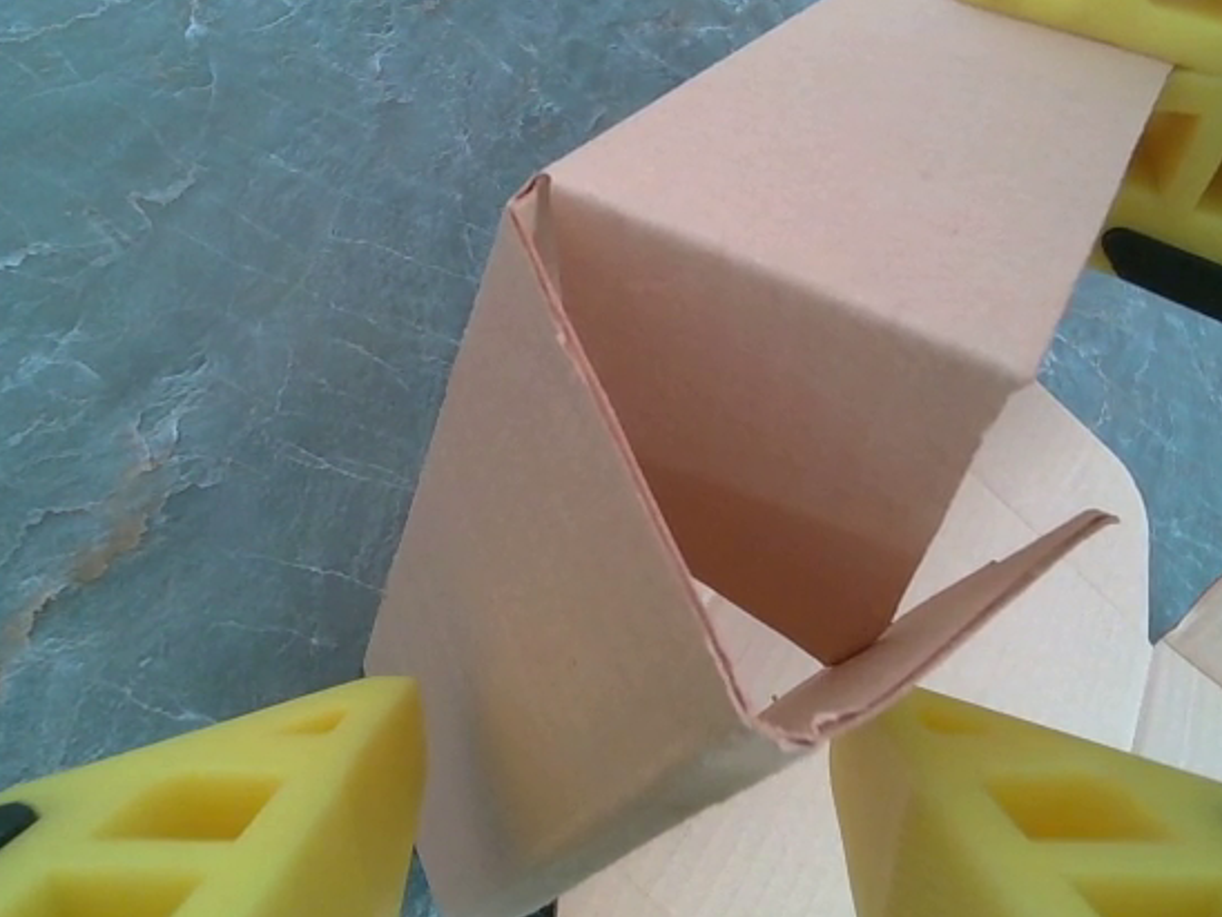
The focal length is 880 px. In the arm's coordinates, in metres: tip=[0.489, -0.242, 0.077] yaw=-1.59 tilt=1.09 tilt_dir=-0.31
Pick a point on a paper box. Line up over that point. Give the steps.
Paper box: at (806, 302)
Spot straight below the gripper: (446, 791)
Error right in the image ≈ -0.011 m, after correcting for the viewing angle (in raw pixels, the point is right of the landing spot)
Error up in the image ≈ 0.019 m
Image right, in the arm's axes = (cos(yaw), sin(yaw)) = (cos(-1.59), sin(-1.59)) = (-0.019, -1.000)
Image up, in the arm's axes = (-sin(yaw), cos(yaw)) = (1.000, -0.019)
Move = error right × image right + error up × image up = -0.011 × (-0.019, -1.000) + 0.019 × (1.000, -0.019) = (0.019, 0.011) m
New position = tip + move = (0.489, -0.242) + (0.019, 0.011) = (0.508, -0.231) m
Length of the move = √(0.019² + 0.011²) = 0.022 m
Already lined up (within 0.02 m)? 0.022 ≥ 0.02, so no
